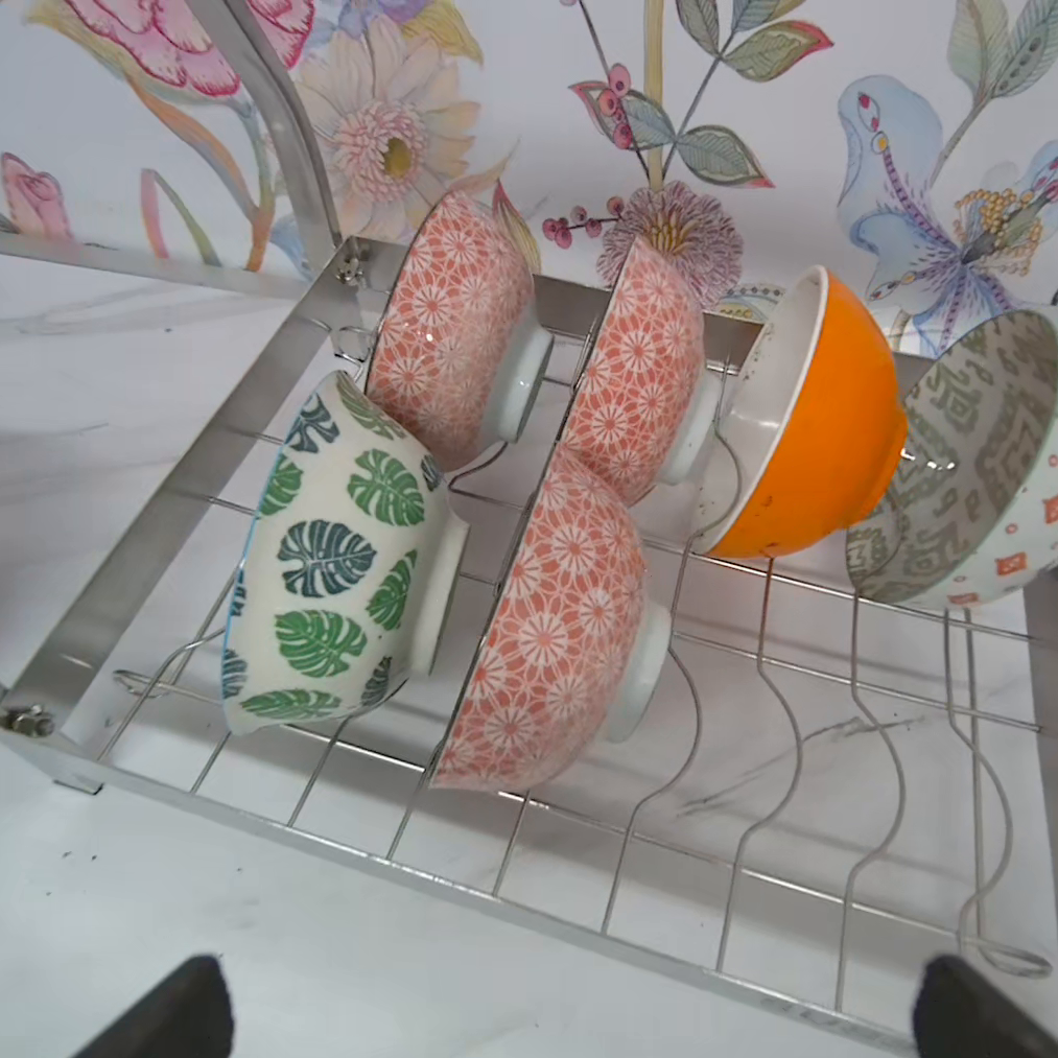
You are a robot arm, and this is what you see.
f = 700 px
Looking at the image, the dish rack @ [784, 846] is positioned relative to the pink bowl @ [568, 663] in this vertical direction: down.
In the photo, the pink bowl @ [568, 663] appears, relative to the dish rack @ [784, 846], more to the left.
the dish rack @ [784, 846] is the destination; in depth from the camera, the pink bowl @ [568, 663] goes farther
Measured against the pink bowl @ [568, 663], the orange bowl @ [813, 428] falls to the right in the image.
